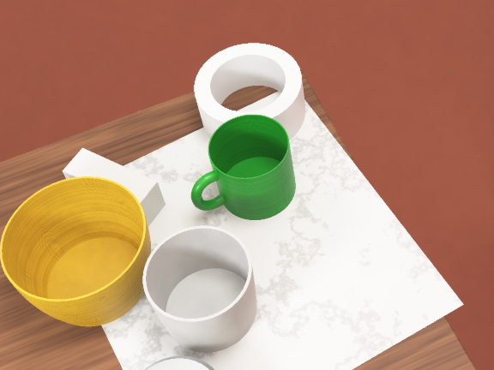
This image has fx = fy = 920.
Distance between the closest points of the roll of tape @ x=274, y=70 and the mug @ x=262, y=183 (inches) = 0.2
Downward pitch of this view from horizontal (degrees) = 54
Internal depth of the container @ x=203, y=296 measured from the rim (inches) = 2.5
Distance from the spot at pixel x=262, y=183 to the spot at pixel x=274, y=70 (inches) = 6.4
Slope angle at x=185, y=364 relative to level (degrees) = 0
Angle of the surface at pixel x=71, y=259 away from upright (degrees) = 90
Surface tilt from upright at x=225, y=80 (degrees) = 0
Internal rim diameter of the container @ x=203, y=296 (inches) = 3.4
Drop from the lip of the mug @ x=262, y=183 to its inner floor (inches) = 2.6
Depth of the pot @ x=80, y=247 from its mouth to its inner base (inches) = 3.0
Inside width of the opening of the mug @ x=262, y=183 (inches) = 2.9
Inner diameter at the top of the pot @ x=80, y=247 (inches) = 4.8
